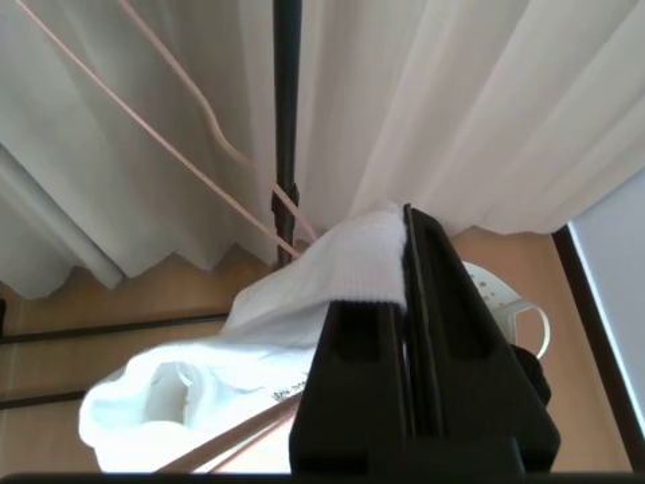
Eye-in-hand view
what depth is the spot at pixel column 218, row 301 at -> That's 130.4 centimeters.
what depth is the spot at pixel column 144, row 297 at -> That's 129.2 centimeters.
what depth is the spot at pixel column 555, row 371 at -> That's 131.3 centimeters.
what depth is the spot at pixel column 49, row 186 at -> That's 82.5 centimeters.
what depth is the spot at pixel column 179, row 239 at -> That's 115.1 centimeters.
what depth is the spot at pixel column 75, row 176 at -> That's 85.0 centimeters.
